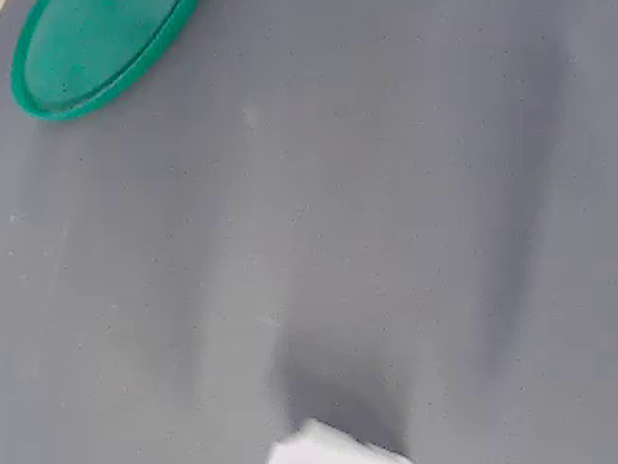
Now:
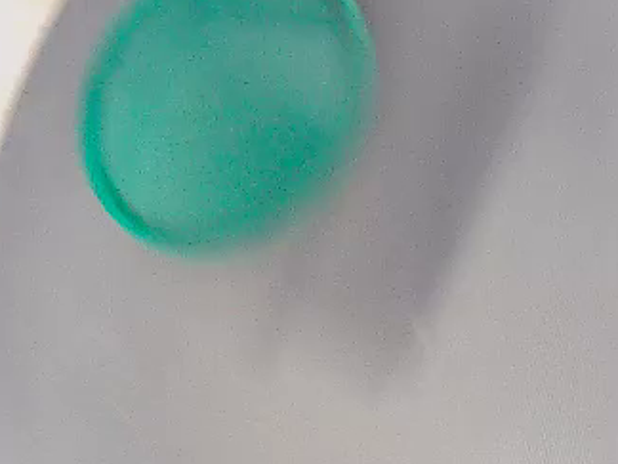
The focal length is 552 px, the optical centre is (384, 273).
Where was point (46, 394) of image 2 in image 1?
out of view
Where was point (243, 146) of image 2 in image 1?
[114, 38]
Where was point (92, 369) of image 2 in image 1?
[8, 260]
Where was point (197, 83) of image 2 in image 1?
[89, 10]
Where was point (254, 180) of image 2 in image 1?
[120, 58]
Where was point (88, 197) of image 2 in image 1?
[14, 119]
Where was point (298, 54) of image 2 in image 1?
out of view
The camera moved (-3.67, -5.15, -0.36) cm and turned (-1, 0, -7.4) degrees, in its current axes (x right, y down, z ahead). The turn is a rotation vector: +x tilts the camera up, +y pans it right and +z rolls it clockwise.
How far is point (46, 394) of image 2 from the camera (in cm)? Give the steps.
In image 1: out of view, so can't triangulate
Depth ≈ 13.7 cm
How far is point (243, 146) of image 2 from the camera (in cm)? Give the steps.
In image 1: (114, 38)
Lens distortion: too large to triangulate
Depth ≈ 12.7 cm
